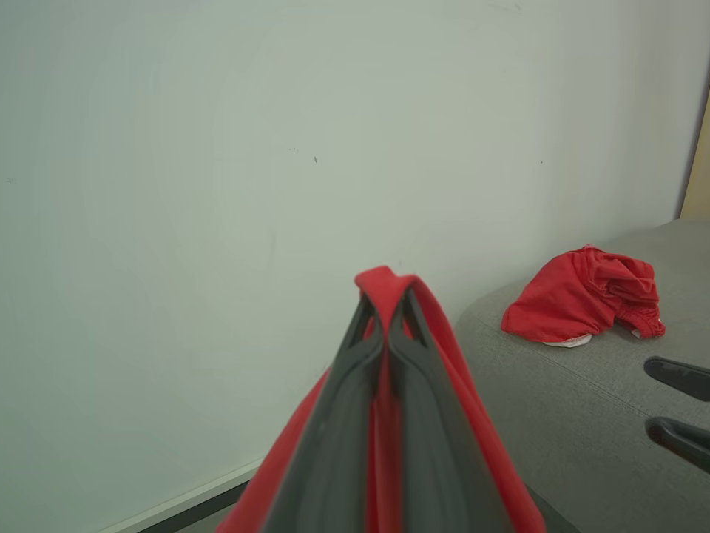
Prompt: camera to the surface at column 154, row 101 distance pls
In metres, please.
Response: Maybe 0.458 metres.

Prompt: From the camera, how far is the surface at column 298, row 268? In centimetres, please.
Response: Depth: 60.9 centimetres.

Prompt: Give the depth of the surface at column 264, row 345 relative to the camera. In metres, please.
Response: 0.618 metres or so.

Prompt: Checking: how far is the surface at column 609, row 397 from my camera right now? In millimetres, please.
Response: Approximately 423 millimetres.

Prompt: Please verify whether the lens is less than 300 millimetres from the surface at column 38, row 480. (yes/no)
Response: No.

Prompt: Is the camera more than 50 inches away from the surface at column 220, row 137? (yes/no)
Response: No.

